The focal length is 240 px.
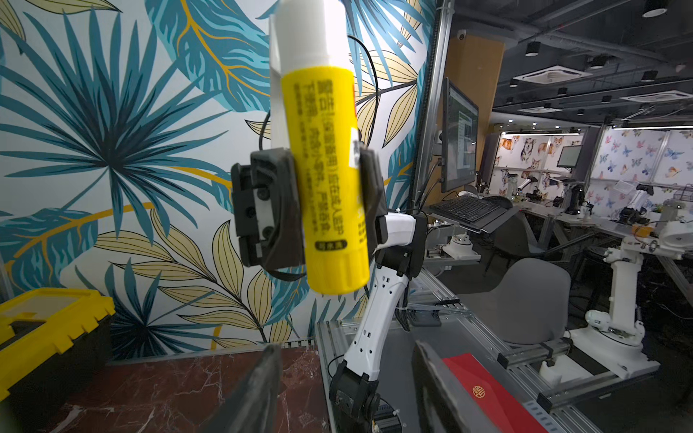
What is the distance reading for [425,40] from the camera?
2.056ft

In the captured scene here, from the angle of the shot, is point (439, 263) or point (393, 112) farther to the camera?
point (439, 263)

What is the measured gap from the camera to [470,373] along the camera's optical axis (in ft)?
2.106

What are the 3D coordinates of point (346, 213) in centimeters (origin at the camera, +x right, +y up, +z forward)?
(0.0, 0.1, 7.8)

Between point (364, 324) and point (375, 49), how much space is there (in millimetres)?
604

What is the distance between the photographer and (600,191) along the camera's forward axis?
105.62 inches

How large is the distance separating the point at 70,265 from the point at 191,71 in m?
0.518

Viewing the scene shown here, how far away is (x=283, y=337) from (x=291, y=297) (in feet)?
0.446

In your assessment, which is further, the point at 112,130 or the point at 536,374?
the point at 536,374

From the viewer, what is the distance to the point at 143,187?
569 millimetres

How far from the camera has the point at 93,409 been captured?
500mm

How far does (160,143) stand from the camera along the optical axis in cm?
55.2

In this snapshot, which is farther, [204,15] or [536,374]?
[536,374]

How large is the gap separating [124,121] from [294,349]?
0.666m

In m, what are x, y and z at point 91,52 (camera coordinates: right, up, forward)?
(-0.510, 0.307, 0.485)

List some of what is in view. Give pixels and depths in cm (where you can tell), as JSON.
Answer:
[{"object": "yellow-lidded black toolbox", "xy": [45, 318]}, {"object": "glue stick", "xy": [326, 180], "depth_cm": 7.6}]

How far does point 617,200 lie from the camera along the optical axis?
268.0cm

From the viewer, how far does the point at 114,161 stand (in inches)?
21.37
